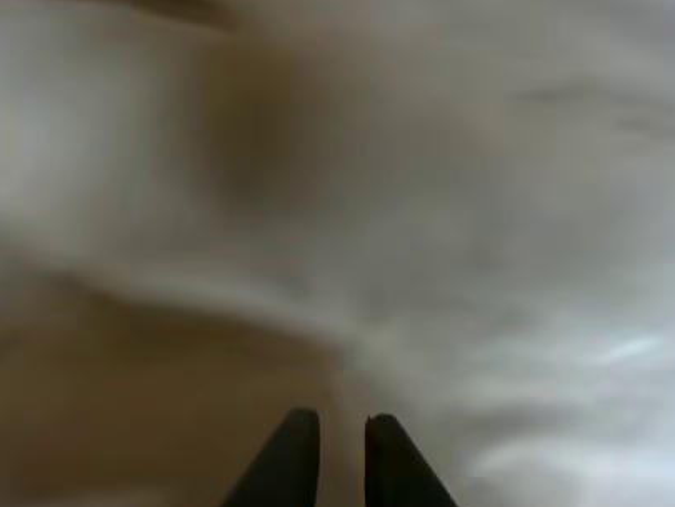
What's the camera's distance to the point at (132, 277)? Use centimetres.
13.1
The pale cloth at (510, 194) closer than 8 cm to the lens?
No.
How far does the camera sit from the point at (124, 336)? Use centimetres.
13.6
